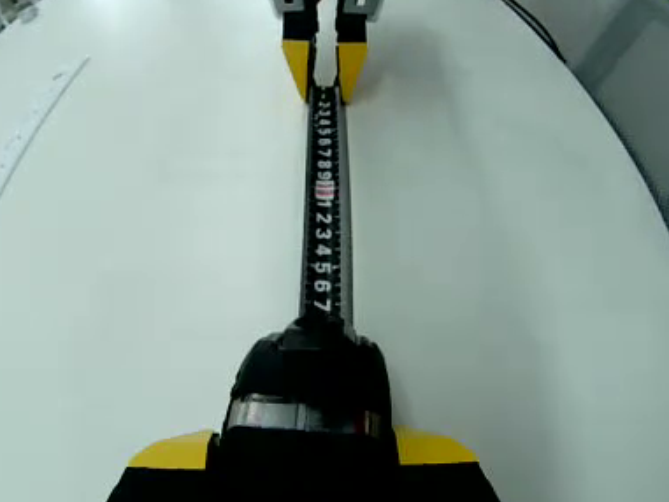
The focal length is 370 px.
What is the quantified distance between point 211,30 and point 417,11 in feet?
0.82

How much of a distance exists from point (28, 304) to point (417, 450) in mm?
245

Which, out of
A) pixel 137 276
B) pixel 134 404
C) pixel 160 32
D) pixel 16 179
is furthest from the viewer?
pixel 160 32

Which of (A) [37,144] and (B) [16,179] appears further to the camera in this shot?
(A) [37,144]

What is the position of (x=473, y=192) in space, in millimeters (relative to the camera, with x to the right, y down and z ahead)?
(90, -38, 227)

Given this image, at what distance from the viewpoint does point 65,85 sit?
331mm

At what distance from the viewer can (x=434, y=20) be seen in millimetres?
370

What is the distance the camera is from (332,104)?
0.26m

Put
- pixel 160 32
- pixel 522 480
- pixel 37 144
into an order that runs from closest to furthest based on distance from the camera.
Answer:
pixel 522 480 < pixel 37 144 < pixel 160 32

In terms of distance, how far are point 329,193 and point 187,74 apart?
0.708ft

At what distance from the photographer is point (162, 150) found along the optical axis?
252 millimetres

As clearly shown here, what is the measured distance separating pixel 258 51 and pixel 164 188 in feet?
0.61

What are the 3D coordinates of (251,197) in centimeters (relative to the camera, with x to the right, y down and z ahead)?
(-5.1, -3.3, 22.5)

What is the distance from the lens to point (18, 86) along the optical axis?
358mm

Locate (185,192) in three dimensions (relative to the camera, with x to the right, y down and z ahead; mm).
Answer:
(-98, -39, 229)

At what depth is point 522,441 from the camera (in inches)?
5.81

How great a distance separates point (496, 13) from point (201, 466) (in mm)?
562

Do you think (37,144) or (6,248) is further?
(37,144)

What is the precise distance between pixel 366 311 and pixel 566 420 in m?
0.12

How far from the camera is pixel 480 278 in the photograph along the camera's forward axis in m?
0.20

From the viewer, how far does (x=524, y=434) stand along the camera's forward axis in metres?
0.15

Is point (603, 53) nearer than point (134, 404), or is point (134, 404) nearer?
point (134, 404)

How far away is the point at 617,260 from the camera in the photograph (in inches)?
7.83
